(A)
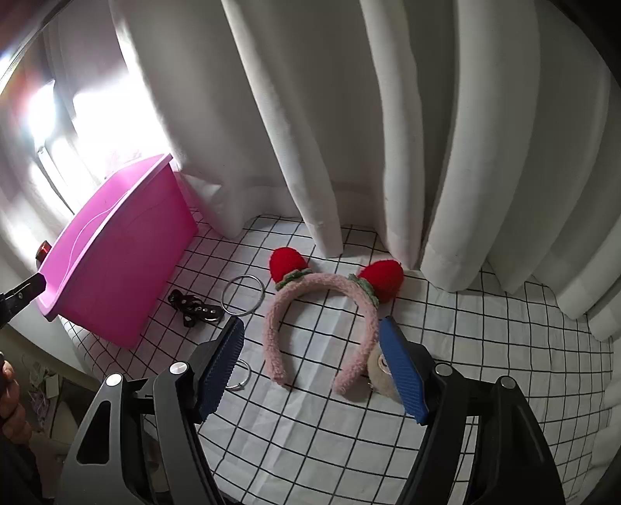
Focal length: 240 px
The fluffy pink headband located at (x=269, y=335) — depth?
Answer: around 11.3 inches
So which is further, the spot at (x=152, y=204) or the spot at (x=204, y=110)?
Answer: the spot at (x=152, y=204)
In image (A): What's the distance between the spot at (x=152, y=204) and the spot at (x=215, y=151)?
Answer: around 5.4 inches
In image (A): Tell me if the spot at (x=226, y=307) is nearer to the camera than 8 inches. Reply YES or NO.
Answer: NO
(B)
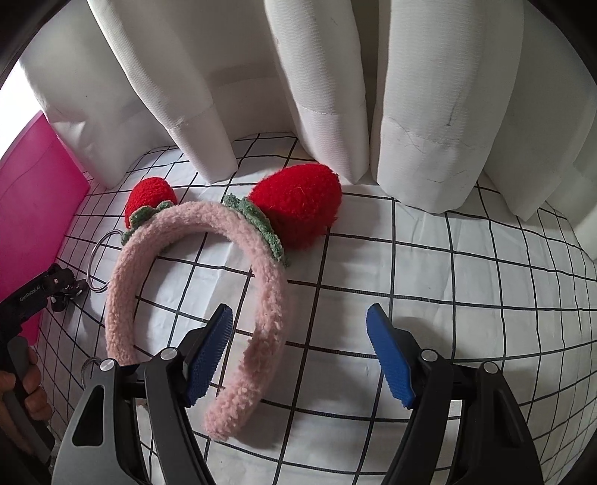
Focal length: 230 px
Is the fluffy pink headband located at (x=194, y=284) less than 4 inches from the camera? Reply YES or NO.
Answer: NO
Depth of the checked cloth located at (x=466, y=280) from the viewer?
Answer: around 5.2 inches
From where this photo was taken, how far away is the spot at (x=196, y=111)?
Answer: around 5.5 inches
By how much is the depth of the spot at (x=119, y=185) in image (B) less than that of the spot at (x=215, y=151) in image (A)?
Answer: 3.3 inches
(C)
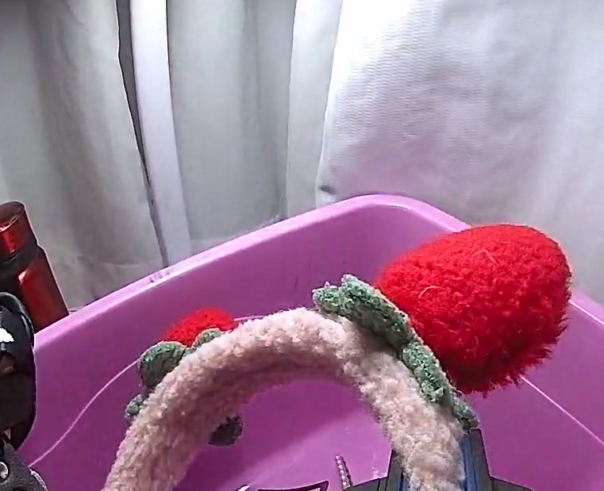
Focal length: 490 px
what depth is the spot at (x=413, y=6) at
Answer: around 9.3 inches
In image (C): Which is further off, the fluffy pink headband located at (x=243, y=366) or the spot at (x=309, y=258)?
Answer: the spot at (x=309, y=258)
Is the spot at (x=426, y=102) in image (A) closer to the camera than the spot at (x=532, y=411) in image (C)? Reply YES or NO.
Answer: YES
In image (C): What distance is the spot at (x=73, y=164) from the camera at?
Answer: around 17.5 inches
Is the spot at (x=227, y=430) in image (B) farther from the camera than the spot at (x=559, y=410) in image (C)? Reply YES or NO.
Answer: NO
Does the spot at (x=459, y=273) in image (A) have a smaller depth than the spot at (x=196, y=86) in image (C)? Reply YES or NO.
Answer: YES
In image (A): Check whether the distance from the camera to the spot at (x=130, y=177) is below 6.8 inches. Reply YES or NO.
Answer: NO
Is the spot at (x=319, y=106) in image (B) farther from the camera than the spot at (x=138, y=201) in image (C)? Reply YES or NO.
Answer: NO
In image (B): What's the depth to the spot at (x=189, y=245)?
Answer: around 6.7 inches
